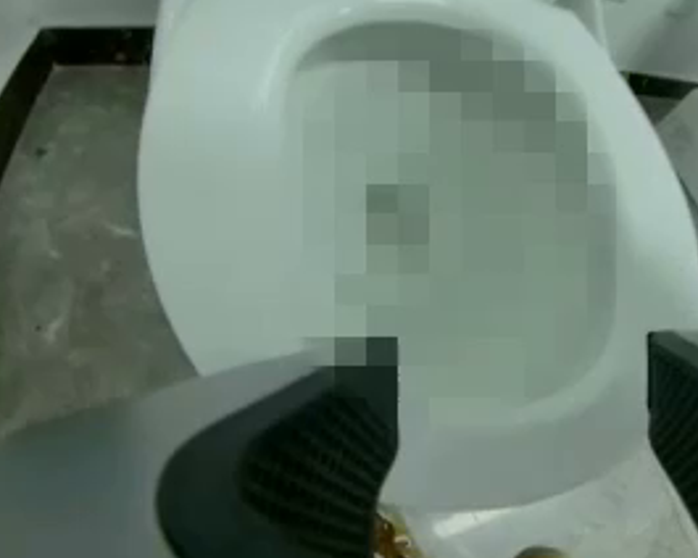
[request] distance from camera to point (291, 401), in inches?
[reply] around 3.0 in
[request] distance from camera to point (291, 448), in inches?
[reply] around 2.9 in
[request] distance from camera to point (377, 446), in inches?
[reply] around 4.0 in
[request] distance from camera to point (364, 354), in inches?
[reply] around 3.8 in
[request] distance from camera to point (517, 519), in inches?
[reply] around 20.3 in
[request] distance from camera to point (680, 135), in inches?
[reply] around 31.0 in
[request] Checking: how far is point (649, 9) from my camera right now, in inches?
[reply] around 25.2 in
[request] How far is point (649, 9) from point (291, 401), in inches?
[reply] around 45.3 in
